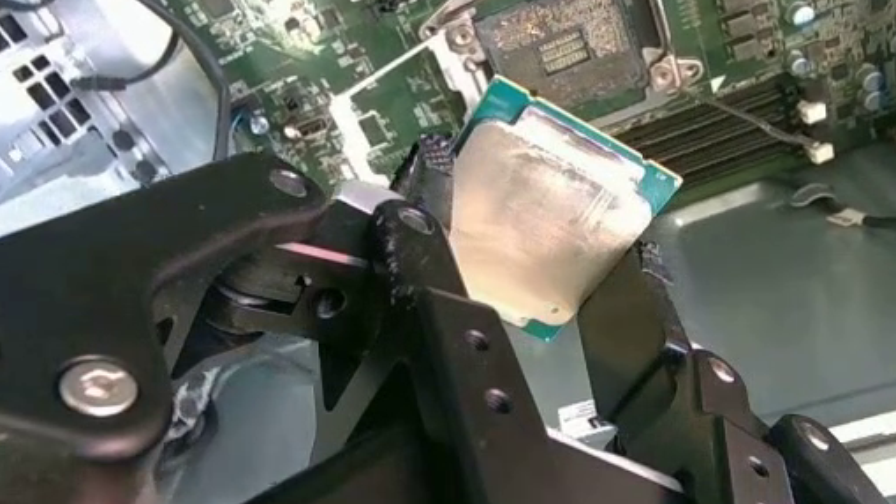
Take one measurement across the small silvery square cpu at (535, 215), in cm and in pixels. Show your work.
True size ≈ 4.0 cm
Edges: (453, 168), (615, 261)
Apparent size = √((615 - 453)² + (261 - 168)²) = 187 px
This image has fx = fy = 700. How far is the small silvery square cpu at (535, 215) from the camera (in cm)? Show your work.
Depth = focal length × true size / apparent size = 700 × 4.0 / 187 = 15.0 cm
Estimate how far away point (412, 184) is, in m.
0.134
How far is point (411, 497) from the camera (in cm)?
7.0
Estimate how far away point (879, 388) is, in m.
0.218
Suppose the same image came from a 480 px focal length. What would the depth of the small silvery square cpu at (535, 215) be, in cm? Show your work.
Depth = focal length × true size / apparent size = 480 × 4.0 / 187 = 10.3 cm
